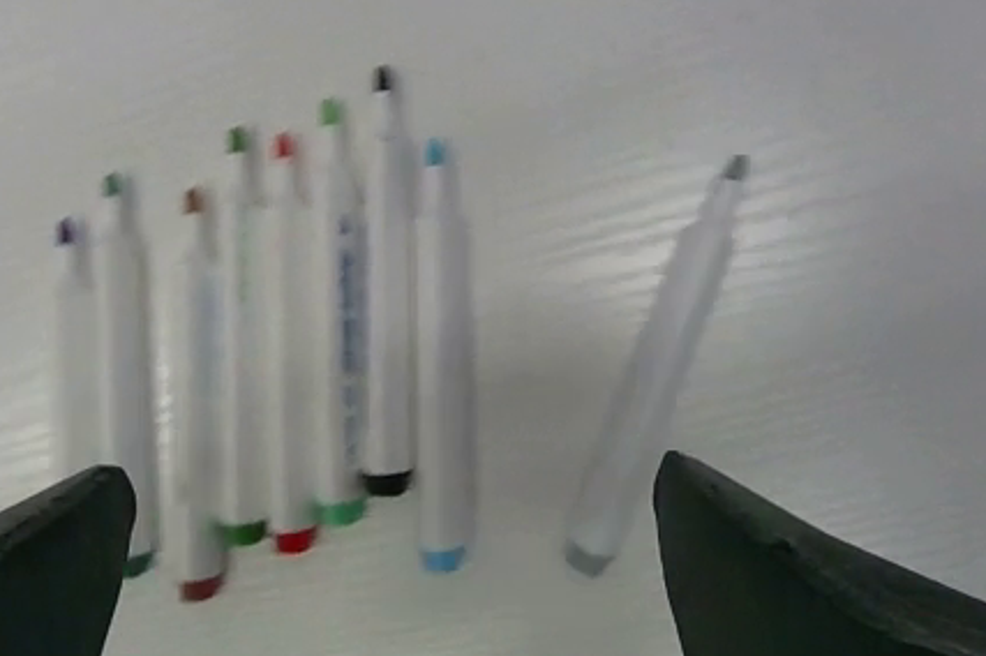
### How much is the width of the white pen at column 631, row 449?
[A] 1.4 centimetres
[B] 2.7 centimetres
A

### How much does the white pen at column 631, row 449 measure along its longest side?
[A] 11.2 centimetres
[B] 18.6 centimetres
A

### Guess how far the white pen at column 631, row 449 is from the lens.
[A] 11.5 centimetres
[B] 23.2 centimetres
B

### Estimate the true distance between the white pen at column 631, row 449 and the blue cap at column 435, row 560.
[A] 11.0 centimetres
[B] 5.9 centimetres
B

